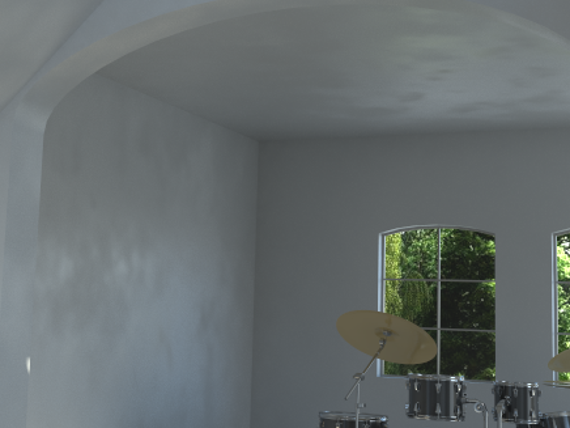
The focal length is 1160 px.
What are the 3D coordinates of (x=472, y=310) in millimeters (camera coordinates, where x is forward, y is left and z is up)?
(9714, -1497, -774)

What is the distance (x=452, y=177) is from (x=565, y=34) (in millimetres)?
5447

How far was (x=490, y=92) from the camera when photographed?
8.24 metres

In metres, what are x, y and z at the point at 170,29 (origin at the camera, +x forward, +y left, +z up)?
(5.21, 0.52, 0.84)

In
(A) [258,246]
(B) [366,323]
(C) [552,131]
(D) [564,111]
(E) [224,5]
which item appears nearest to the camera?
(E) [224,5]

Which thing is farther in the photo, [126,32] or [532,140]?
[532,140]

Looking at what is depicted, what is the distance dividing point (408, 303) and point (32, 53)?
18.0ft

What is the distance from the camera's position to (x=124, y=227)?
823 cm

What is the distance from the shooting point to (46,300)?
7.29 meters

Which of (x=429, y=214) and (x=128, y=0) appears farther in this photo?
(x=429, y=214)

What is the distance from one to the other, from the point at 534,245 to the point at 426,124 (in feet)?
4.11

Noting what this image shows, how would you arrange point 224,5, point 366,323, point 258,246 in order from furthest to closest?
1. point 258,246
2. point 366,323
3. point 224,5

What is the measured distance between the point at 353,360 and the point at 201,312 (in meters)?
1.42

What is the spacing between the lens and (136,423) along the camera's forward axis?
836 centimetres

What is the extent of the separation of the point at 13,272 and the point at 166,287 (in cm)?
358

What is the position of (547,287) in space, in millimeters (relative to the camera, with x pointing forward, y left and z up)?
(9411, -2016, -559)

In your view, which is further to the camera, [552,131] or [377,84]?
[552,131]

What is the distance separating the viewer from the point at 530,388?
24.5 feet

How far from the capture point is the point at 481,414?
31.2 feet

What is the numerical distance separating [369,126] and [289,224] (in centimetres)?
124

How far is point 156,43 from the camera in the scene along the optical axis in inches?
277

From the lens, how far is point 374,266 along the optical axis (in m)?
9.95

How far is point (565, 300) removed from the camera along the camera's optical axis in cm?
945
